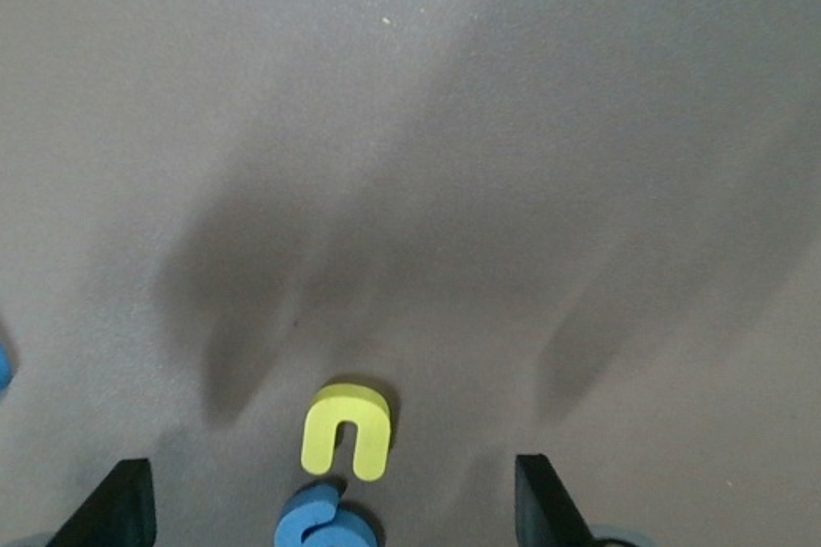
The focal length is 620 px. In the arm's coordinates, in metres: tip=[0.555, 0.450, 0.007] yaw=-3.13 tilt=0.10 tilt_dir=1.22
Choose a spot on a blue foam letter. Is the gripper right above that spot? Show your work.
Blue foam letter: pixel (325, 544)
Spot straight below the gripper: (336, 459)
Gap right in the picture ≈ -0.003 m
Gap up in the picture ≈ -0.026 m
Picture right, in the arm's axes = (cos(yaw), sin(yaw)) = (cos(-3.13), sin(-3.13)) = (-1.000, -0.012)
Picture up, in the arm's axes = (-sin(yaw), cos(yaw)) = (0.012, -1.000)
Move = gap right × picture right + gap up × picture up = -0.003 × (-1.000, -0.012) + (-0.026) × (0.012, -1.000) = (0.003, 0.026) m
Goal = tip + move = (0.555, 0.450) + (0.003, 0.026) = (0.558, 0.476) m
Length of the move = √(0.003² + 0.026²) = 0.026 m
Lined up (within 0.02 m)? 0.026 ≥ 0.02, so no
